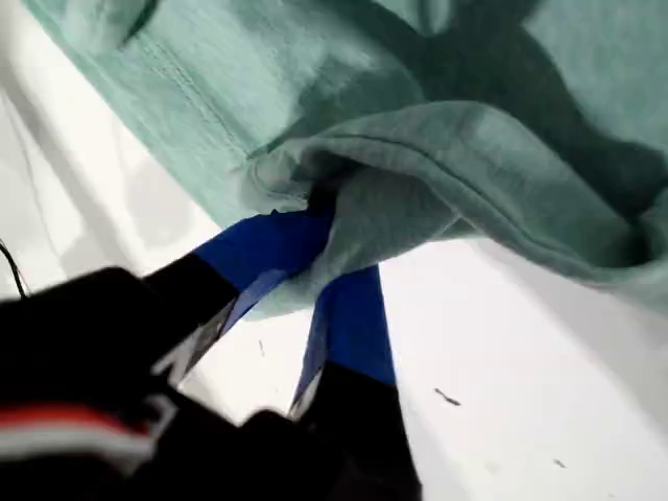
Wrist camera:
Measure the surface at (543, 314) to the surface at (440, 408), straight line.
~7.8 cm

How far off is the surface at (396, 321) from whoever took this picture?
About 22.6 cm from the camera.

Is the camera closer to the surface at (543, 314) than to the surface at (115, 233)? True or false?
True.

